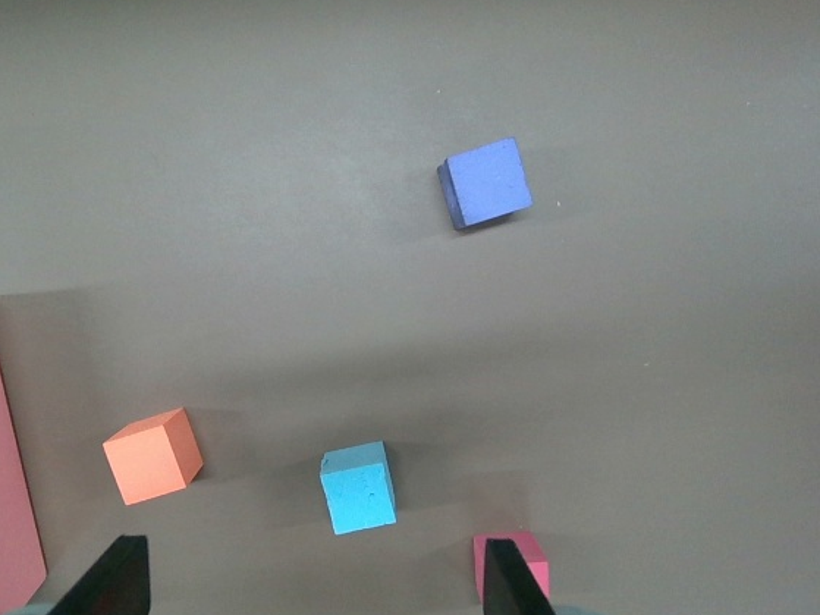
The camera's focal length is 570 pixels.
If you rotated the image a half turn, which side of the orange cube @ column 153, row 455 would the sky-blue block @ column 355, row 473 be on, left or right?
left

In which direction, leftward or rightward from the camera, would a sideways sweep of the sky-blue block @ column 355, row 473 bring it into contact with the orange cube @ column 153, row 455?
leftward

